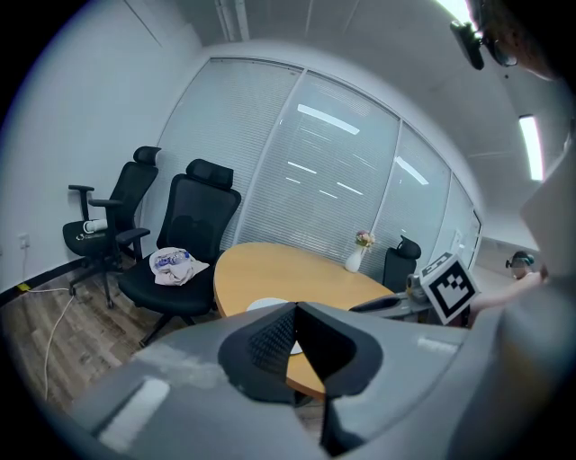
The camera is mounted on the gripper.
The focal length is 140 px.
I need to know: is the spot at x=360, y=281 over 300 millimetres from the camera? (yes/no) yes
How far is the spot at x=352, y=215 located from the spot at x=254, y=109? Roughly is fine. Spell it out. one thousand one hundred ninety millimetres
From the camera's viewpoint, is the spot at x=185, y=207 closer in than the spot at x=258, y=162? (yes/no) yes
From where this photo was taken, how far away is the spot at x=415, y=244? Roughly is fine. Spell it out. nine hundred sixty-five millimetres
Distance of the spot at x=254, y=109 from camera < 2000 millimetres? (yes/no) yes
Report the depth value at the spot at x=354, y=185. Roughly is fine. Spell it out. one thousand twelve millimetres
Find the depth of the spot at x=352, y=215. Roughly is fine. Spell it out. one thousand fifty-one millimetres
